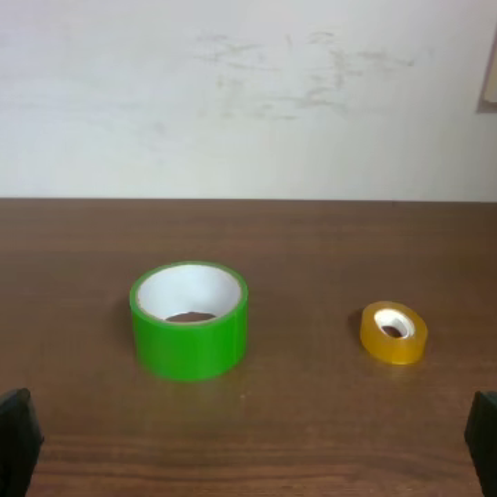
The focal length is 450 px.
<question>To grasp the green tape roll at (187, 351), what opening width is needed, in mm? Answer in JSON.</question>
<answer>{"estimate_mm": 81}</answer>
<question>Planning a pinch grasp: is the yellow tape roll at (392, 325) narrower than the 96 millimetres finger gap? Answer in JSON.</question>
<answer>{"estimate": true}</answer>
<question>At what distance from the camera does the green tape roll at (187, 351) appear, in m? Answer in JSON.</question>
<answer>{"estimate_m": 0.317}</answer>
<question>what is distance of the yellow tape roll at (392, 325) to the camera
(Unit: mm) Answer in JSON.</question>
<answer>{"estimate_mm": 382}</answer>
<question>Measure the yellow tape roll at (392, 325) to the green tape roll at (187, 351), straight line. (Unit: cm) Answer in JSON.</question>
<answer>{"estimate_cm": 17.8}</answer>
